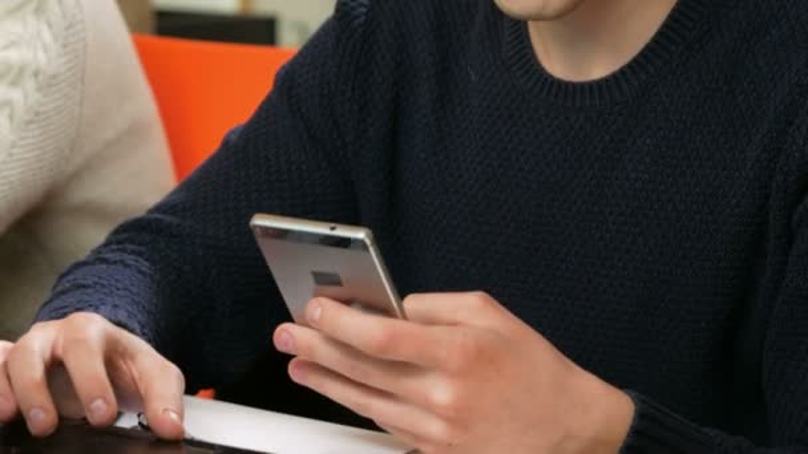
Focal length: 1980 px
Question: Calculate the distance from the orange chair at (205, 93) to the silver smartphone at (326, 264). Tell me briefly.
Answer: Close to 2 feet.

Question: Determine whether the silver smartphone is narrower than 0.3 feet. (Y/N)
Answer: Y

